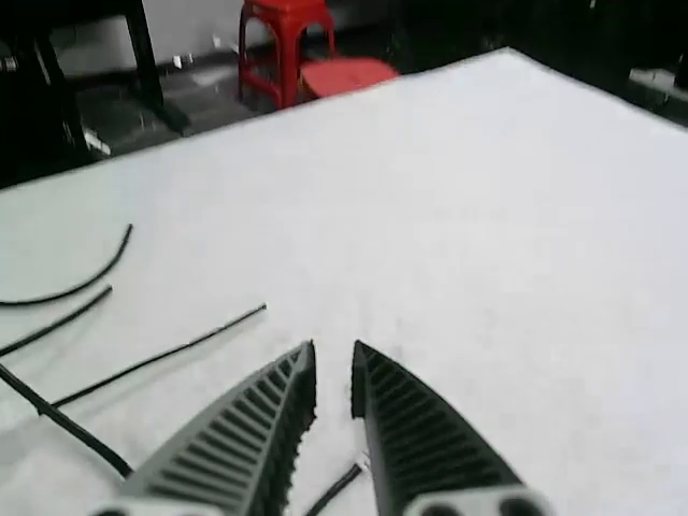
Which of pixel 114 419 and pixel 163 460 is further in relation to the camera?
pixel 114 419

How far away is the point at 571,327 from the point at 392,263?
13.1cm

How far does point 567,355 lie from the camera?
0.326m

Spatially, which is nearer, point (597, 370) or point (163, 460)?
point (163, 460)

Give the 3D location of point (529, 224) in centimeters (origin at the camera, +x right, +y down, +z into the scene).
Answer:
(16.3, -2.4, 40.8)

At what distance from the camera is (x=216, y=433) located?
0.094 m

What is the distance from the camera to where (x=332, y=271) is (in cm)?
35.8

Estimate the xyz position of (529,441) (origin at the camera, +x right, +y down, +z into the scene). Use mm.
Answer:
(113, 109, 284)

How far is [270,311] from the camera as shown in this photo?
0.330 m

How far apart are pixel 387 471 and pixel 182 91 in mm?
2011

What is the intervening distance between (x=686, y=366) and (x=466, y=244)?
166 millimetres

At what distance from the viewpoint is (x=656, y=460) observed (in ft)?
0.925

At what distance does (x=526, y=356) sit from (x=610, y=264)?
122mm

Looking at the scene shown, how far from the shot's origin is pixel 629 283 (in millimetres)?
371

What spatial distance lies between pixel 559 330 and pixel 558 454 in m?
0.090

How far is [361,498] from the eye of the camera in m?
0.251

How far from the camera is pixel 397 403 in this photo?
0.104 m

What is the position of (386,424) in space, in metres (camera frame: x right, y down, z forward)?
(0.011, 0.035, 0.101)

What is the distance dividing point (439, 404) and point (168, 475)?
0.053 m

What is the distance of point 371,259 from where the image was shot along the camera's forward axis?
368 millimetres
